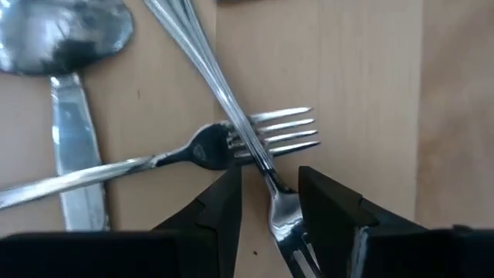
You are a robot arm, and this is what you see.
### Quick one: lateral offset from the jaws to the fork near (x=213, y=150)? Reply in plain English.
That's 2.4 cm left.

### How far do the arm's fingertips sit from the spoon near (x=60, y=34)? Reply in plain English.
The fingertips are 10.8 cm from the spoon near (x=60, y=34).

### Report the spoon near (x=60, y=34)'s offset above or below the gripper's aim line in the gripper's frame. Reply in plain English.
The up/down offset of the spoon near (x=60, y=34) from the tool axis, in the tool frame, is 6.0 cm up.

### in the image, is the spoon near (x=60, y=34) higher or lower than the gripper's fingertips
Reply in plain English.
In the image, the spoon near (x=60, y=34) appears higher than the gripper's fingertips.

